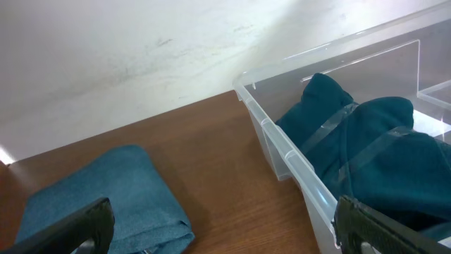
In my own camera frame, to point at the container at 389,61 I have to go up.
For alignment with the container, the direction of travel is right.
The blue cloth at 120,177 lies at roughly 0.331 m from the camera.
To center on the blue cloth at 120,177, the arm must translate left.
